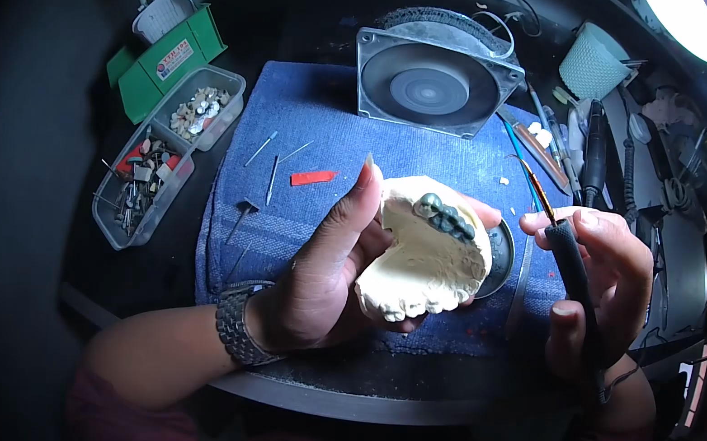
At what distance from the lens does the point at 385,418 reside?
19.1 centimetres

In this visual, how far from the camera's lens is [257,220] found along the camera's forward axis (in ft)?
0.783

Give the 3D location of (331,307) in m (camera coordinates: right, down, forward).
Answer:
(-0.011, 0.043, 0.133)

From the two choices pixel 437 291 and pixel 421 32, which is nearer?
pixel 437 291

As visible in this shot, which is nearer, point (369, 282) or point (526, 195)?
point (369, 282)

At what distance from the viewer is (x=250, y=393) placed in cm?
19.8

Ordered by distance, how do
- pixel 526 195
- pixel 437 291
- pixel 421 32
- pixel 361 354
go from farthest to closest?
1. pixel 526 195
2. pixel 361 354
3. pixel 421 32
4. pixel 437 291

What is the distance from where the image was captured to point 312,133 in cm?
26.5

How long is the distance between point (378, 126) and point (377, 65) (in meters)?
0.077

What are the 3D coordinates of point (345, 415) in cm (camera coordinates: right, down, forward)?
(-0.9, 16.4, 19.3)

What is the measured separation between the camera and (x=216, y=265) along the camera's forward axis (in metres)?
0.222

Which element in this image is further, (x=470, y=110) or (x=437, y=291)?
(x=470, y=110)

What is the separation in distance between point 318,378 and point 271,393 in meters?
0.046

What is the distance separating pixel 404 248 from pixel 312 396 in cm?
15.7

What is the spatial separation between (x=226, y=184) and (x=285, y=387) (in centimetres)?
19.2

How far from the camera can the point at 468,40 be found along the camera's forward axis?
152 millimetres

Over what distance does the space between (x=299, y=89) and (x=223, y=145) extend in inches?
4.07

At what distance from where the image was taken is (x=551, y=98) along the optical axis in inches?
11.77

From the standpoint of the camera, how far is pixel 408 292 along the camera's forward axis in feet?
0.448

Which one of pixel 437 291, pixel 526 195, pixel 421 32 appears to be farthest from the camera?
pixel 526 195

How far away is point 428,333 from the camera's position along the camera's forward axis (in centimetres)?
21.0

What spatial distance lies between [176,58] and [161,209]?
0.202 meters

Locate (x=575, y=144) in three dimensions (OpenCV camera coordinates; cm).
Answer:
(27.8, -9.8, 25.9)
